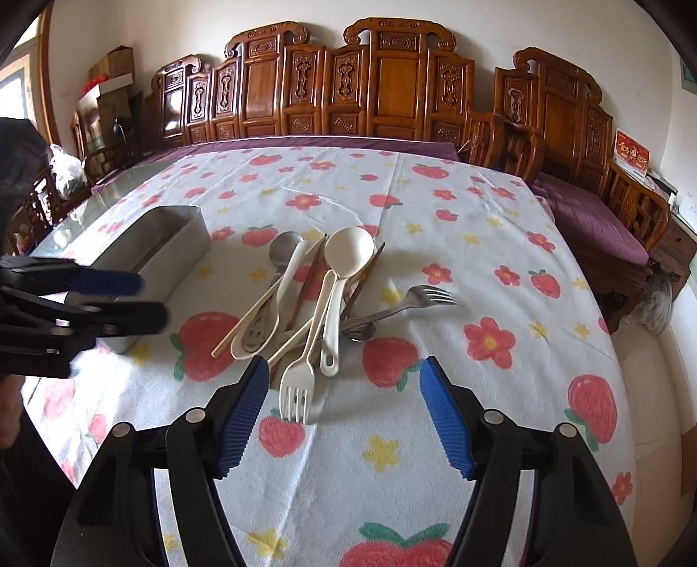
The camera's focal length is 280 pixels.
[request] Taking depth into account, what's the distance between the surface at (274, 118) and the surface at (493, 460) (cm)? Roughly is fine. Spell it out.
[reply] one hundred fifty-three centimetres
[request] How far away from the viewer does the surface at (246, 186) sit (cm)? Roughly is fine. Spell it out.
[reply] forty-eight centimetres
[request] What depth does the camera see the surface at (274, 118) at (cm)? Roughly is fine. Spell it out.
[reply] one hundred twenty-one centimetres
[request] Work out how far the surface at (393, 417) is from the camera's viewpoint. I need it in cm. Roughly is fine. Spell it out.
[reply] eighteen centimetres
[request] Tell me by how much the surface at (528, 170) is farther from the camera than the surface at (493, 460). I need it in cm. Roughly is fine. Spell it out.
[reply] fifty-five centimetres
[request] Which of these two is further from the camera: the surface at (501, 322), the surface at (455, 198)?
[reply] the surface at (455, 198)
